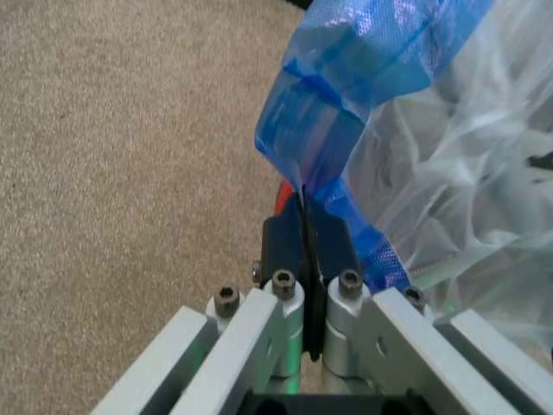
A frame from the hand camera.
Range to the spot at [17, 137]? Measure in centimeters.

28.6

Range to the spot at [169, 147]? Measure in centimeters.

34.5

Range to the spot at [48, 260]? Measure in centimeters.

26.9

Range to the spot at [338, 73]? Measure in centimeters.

11.6

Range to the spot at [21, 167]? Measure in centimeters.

28.0

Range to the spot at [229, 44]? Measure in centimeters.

42.0

